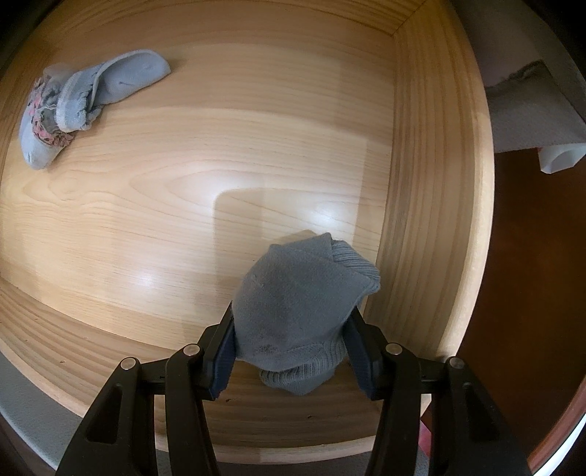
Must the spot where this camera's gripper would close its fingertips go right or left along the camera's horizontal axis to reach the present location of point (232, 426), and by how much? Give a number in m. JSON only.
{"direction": "left", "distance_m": 0.032}

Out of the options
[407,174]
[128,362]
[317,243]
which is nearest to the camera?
[128,362]

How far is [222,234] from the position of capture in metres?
0.135

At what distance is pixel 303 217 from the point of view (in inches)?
5.57

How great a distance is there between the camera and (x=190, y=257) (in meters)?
0.133

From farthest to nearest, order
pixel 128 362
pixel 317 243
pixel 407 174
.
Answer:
pixel 407 174 > pixel 317 243 > pixel 128 362

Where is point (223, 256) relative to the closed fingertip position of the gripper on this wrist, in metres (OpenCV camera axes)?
(-0.044, -0.031, 0.008)

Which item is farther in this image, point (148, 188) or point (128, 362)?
point (148, 188)

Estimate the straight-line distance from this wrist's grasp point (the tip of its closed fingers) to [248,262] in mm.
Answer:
41

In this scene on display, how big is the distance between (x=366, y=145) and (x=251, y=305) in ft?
0.422

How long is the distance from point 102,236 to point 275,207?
12.8 centimetres

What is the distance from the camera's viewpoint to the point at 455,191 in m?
0.085

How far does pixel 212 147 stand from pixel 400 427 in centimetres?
16.0

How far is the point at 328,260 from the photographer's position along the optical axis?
9.9 cm

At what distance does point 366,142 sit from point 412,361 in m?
0.138

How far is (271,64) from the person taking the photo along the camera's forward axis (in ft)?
0.395

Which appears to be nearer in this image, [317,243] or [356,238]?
[317,243]

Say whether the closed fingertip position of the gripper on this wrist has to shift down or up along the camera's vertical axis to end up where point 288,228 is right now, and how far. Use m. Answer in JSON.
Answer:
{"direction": "up", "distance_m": 0.049}

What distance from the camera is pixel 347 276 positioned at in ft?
0.321

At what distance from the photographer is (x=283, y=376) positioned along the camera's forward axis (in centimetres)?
10.4

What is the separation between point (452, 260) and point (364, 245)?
0.231ft

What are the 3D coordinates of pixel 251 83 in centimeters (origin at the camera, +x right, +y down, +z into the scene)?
(-2.8, -11.2, 12.1)

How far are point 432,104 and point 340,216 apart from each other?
0.099m

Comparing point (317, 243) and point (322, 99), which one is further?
point (322, 99)

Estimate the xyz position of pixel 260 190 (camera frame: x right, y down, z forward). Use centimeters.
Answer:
(-2.0, -3.6, 13.4)

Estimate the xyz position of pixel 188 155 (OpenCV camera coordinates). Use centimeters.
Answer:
(-6.5, -5.9, 12.3)

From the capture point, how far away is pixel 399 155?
0.446 ft
